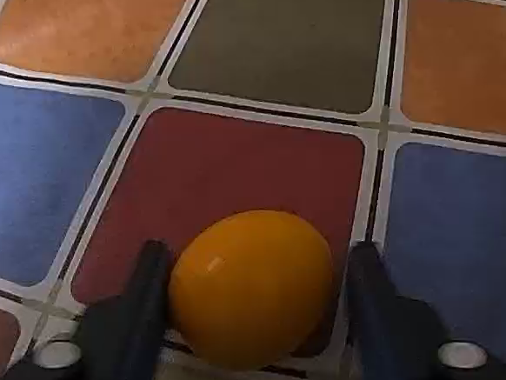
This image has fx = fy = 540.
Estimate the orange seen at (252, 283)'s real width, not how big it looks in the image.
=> 0.036 meters, roughly.
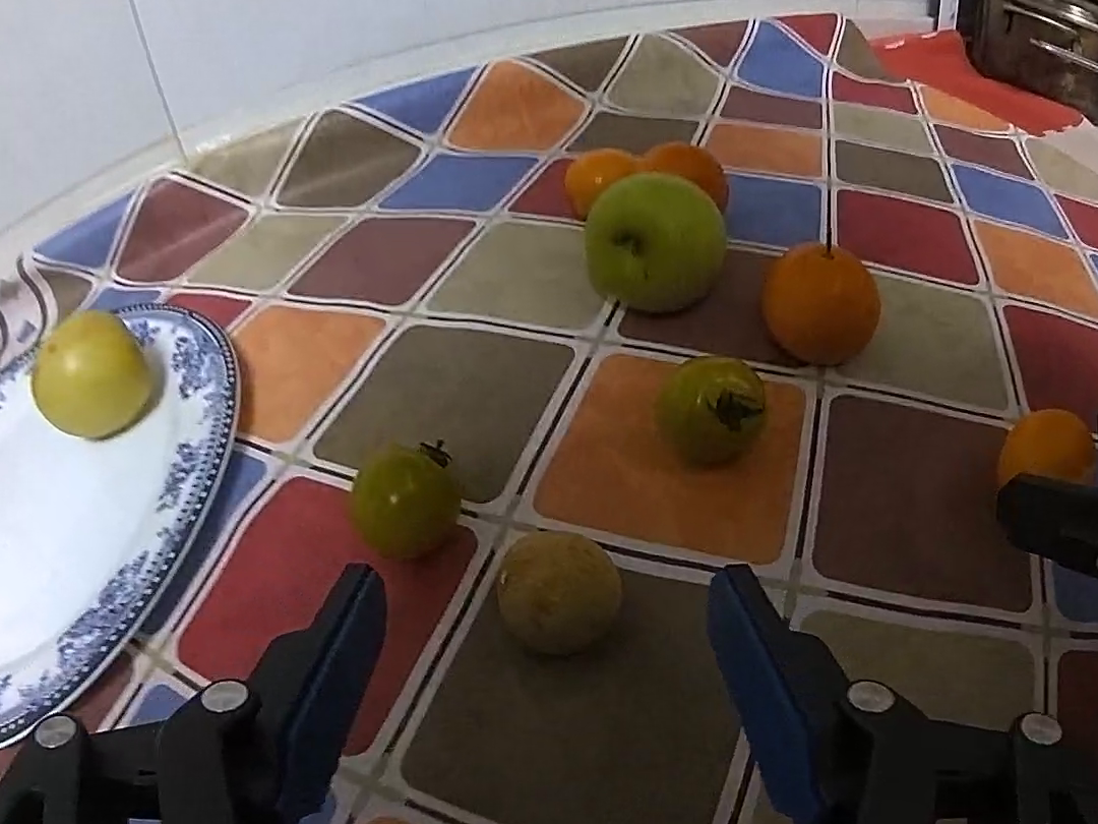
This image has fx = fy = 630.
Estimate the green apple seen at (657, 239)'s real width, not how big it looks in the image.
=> 0.048 meters, roughly.
